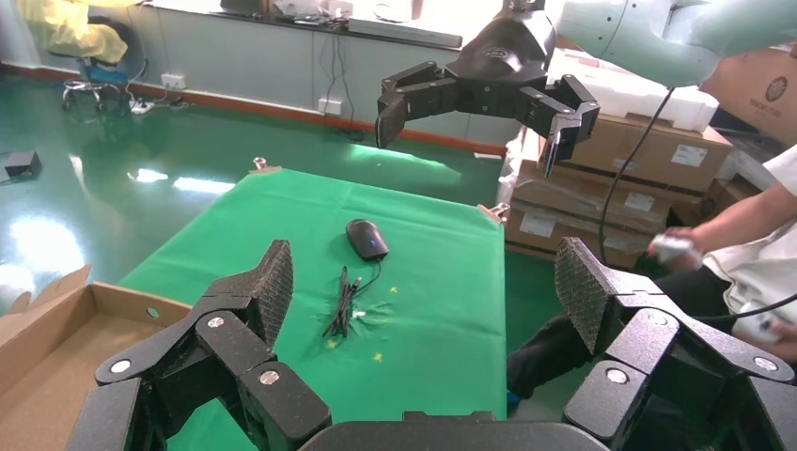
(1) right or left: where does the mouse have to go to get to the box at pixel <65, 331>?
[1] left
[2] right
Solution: [1]
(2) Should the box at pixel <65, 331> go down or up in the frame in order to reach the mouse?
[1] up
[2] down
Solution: [1]
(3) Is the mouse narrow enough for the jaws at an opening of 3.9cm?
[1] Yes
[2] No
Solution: [2]
